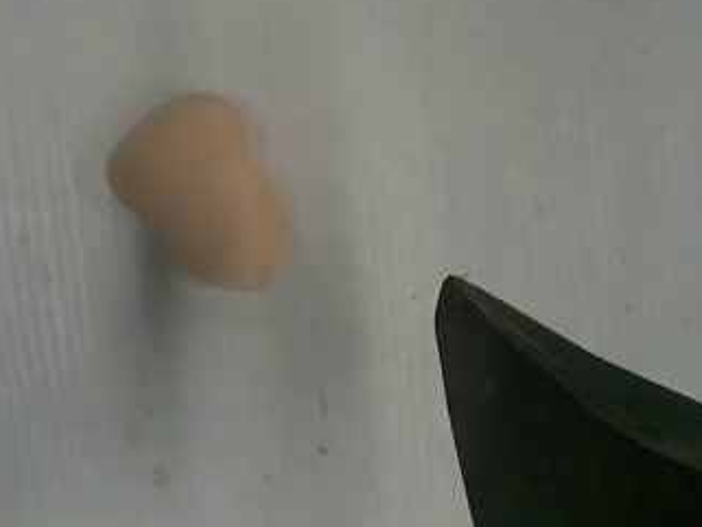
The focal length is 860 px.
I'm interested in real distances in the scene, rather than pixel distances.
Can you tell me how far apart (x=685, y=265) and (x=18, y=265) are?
19.5 cm

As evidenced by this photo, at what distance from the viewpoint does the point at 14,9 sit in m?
0.236

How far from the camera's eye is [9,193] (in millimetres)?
240

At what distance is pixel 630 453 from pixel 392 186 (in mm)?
172

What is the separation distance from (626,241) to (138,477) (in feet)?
0.521

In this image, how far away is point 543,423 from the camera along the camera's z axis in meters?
0.109

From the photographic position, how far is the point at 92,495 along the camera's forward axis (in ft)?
0.822

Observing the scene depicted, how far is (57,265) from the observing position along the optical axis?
0.244 m

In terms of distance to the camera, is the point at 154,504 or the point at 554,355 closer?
the point at 554,355

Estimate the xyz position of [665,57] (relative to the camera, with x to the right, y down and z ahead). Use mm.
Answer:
(90, -60, 260)

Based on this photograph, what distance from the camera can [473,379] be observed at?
5.37 inches

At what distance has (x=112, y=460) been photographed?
25.0cm

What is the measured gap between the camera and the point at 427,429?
0.855 ft

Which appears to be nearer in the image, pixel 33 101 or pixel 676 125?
pixel 33 101

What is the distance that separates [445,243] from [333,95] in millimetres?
54

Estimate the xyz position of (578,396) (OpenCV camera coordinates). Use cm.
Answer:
(2.4, 1.4, 9.9)

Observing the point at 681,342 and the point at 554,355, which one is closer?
the point at 554,355
